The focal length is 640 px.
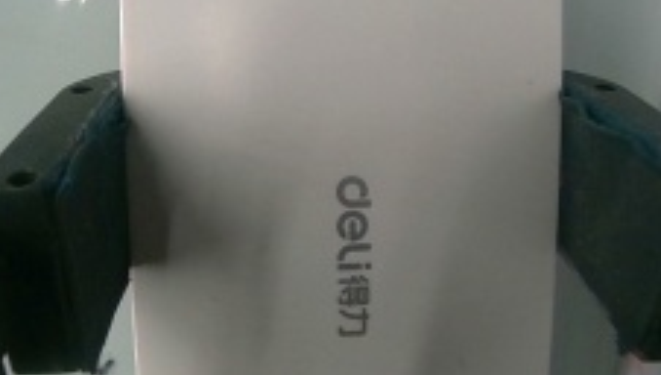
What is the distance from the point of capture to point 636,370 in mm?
131

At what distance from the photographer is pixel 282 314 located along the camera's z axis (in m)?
0.092

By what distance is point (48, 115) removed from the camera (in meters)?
0.083

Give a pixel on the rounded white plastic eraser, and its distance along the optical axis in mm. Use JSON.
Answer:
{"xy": [343, 98], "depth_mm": 88}

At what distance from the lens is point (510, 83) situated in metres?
0.089

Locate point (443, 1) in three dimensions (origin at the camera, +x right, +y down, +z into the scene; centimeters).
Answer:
(1.5, -2.6, 8.7)

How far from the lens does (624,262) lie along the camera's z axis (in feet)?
0.253

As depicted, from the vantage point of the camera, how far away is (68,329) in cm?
7.1

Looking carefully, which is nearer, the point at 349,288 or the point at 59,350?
the point at 59,350

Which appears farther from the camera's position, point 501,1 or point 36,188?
point 501,1

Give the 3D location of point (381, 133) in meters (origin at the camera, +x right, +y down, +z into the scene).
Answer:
(0.007, -0.008, 0.089)

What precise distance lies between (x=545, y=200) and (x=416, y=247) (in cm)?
2.0

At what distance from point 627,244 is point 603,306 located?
0.034ft

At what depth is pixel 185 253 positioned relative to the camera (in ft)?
0.297

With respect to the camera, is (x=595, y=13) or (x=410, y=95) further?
(x=595, y=13)

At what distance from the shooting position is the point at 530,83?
0.089 metres
